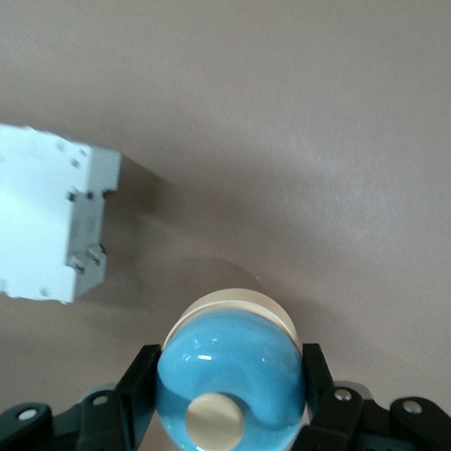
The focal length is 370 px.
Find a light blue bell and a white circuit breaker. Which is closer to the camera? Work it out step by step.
Light blue bell: pixel (231, 381), depth ≈ 12.0 cm
White circuit breaker: pixel (37, 221), depth ≈ 16.3 cm
Comparison: 12.0 < 16.3
Closer: light blue bell
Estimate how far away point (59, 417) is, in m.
0.111
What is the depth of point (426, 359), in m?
0.205
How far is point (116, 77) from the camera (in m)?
0.187
